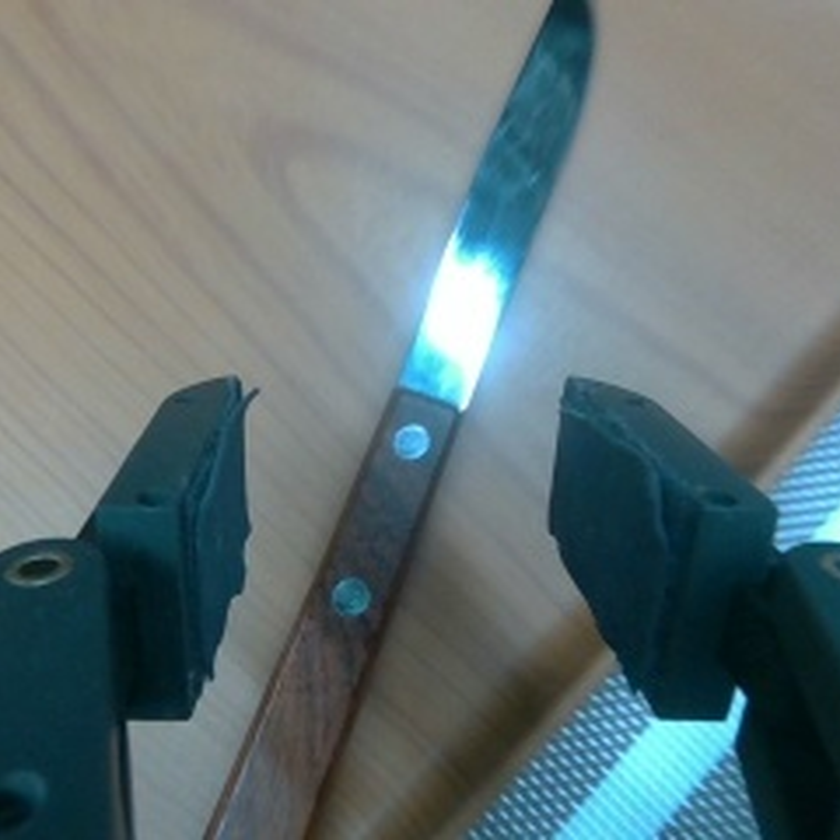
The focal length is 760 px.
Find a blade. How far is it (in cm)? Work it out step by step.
Pixel: (509, 190)
Opposite edges: (470, 185), (542, 213)
Apparent span = sqrt((542 - 470)**2 + (213 - 185)**2) = 77 px
Physical span ~ 1.5 cm
Depth = focal length * physical span / apparent span = 760 * 1.5 / 77 = 14.8 cm
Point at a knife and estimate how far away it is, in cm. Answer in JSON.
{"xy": [299, 726], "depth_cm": 12.5}
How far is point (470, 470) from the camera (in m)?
0.136
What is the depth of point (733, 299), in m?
0.143
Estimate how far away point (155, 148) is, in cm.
15.8
